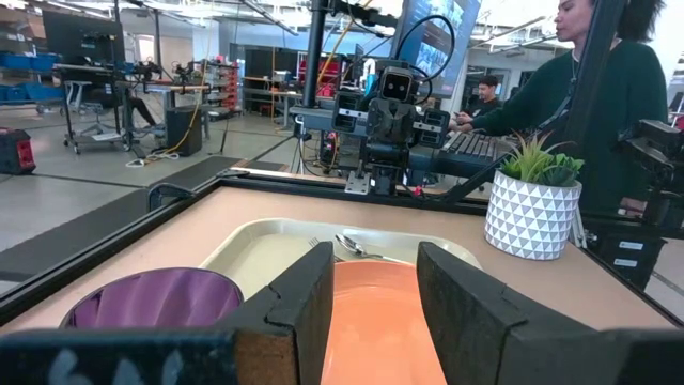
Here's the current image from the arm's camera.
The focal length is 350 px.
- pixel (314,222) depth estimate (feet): 1.8
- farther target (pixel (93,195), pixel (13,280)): pixel (93,195)
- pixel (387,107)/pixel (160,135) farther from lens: pixel (160,135)
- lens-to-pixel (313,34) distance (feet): 4.0
